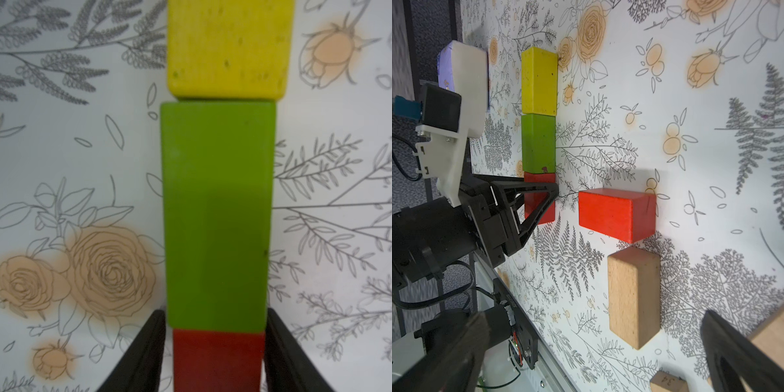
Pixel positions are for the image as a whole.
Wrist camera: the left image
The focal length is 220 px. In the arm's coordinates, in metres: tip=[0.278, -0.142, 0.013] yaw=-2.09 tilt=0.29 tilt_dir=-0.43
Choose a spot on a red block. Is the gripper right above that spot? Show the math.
Red block: pixel (217, 360)
Going straight down, the gripper lands at: (210, 318)
Offset right in the picture ~ 0.002 m
Offset up in the picture ~ 0.002 m
Picture right, in the arm's axes = (cos(yaw), sin(yaw)) = (cos(-2.09), sin(-2.09)) = (-0.496, -0.868)
Picture up, in the arm's axes = (-sin(yaw), cos(yaw)) = (0.868, -0.496)
Move = offset right * picture right + offset up * picture up = 0.002 * (-0.496, -0.868) + 0.002 * (0.868, -0.496) = (0.001, -0.003) m
New position = tip + move = (0.278, -0.142) + (0.001, -0.003) = (0.279, -0.145) m
Length of the move = sqrt(0.001**2 + (-0.003)**2) = 0.003 m
Lined up (within 0.02 m)? 0.003 < 0.02, so yes
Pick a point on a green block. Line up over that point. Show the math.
Green block: pixel (217, 217)
Going straight down, the gripper lands at: (210, 318)
Offset right in the picture ~ 0.002 m
Offset up in the picture ~ 0.051 m
Picture right, in the arm's axes = (cos(yaw), sin(yaw)) = (cos(-2.09), sin(-2.09)) = (-0.496, -0.868)
Picture up, in the arm's axes = (-sin(yaw), cos(yaw)) = (0.868, -0.496)
Move = offset right * picture right + offset up * picture up = 0.002 * (-0.496, -0.868) + 0.051 * (0.868, -0.496) = (0.043, -0.027) m
New position = tip + move = (0.278, -0.142) + (0.043, -0.027) = (0.321, -0.169) m
Length of the move = sqrt(0.043**2 + (-0.027)**2) = 0.051 m
Already lined up (within 0.02 m)? 0.051 >= 0.02, so no
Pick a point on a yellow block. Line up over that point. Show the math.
Yellow block: pixel (227, 47)
Going straight down, the gripper lands at: (210, 318)
Offset right in the picture ~ 0.004 m
Offset up in the picture ~ 0.090 m
Picture right, in the arm's axes = (cos(yaw), sin(yaw)) = (cos(-2.09), sin(-2.09)) = (-0.496, -0.868)
Picture up, in the arm's axes = (-sin(yaw), cos(yaw)) = (0.868, -0.496)
Move = offset right * picture right + offset up * picture up = 0.004 * (-0.496, -0.868) + 0.090 * (0.868, -0.496) = (0.076, -0.048) m
New position = tip + move = (0.278, -0.142) + (0.076, -0.048) = (0.354, -0.190) m
Length of the move = sqrt(0.076**2 + (-0.048)**2) = 0.090 m
Already lined up (within 0.02 m)? 0.090 >= 0.02, so no
